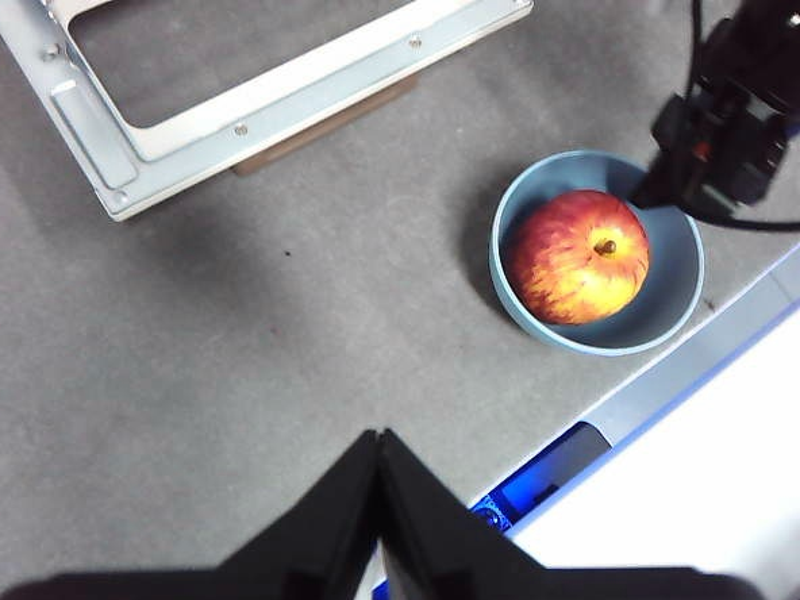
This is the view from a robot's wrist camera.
1. Would a small rightward step of the gripper, as seen by the wrist camera, shrink its side-to-side gap to the apple?
A) no
B) yes
B)
2. If someone looks at a mirrored copy of this photo, which side, right or left, should they search for the apple?
A) left
B) right
A)
